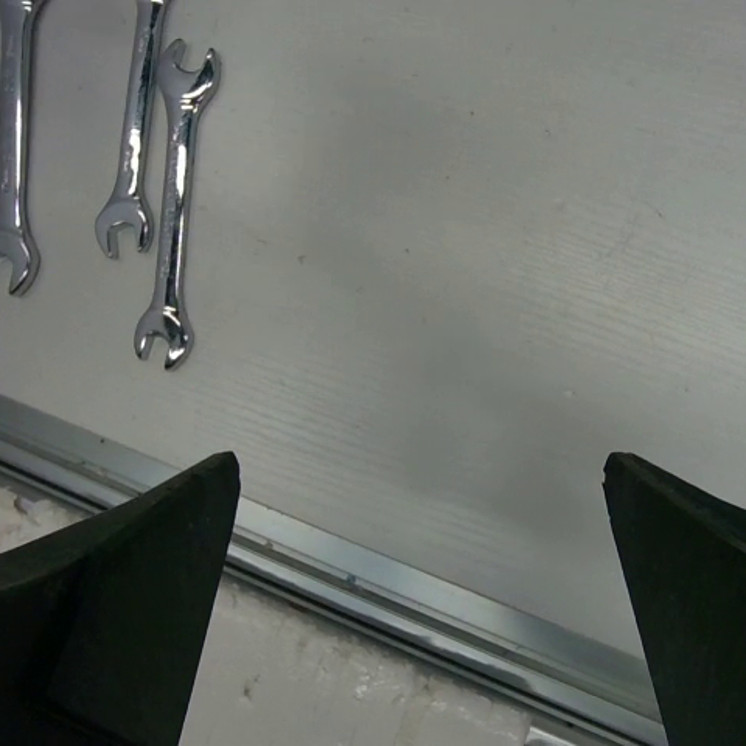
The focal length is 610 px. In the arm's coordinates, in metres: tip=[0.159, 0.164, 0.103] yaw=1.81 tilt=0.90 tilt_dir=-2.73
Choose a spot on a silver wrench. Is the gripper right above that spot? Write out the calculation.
Silver wrench: pixel (8, 240)
Where the gripper would land: (478, 441)
Gap right in the image: about -0.238 m
Gap up in the image: about 0.101 m
Image right, in the arm's axes = (cos(yaw), sin(yaw)) = (cos(1.81), sin(1.81)) = (-0.237, 0.972)
Image up, in the arm's axes = (-sin(yaw), cos(yaw)) = (-0.972, -0.237)
Move = gap right * image right + gap up * image up = -0.238 * (-0.237, 0.972) + 0.101 * (-0.972, -0.237) = (-0.042, -0.255) m
Goal = tip + move = (0.159, 0.164) + (-0.042, -0.255) = (0.117, -0.091) m
Distance to move = sqrt((-0.042)^2 + (-0.255)^2) = 0.258 m
Lined up (within 0.02 m)? 0.258 >= 0.02, so no
